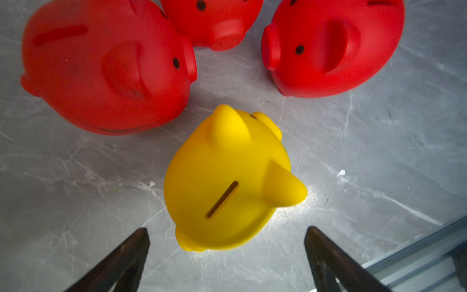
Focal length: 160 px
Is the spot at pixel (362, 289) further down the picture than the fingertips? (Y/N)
Y.
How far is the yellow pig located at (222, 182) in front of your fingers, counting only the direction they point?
Roughly 2.3 cm ahead of the tips.
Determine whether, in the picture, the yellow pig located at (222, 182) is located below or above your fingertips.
The yellow pig located at (222, 182) appears above the fingertips in the picture.
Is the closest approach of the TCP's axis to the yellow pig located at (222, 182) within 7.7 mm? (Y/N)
N
